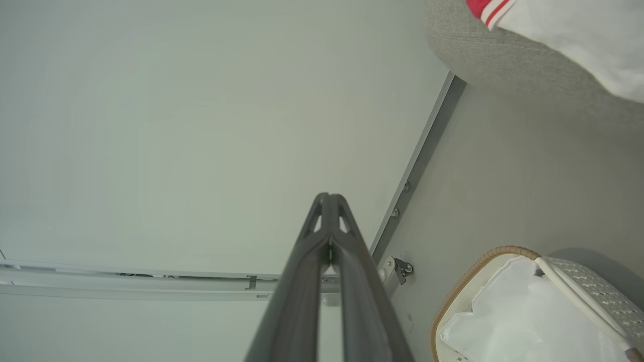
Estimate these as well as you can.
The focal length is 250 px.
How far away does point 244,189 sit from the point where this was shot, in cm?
70.0 cm
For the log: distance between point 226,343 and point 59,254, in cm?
58.5 cm
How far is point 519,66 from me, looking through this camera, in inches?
7.6 in
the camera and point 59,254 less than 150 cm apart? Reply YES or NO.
YES
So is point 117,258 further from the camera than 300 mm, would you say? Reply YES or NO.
YES
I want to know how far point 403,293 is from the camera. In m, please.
0.807 m
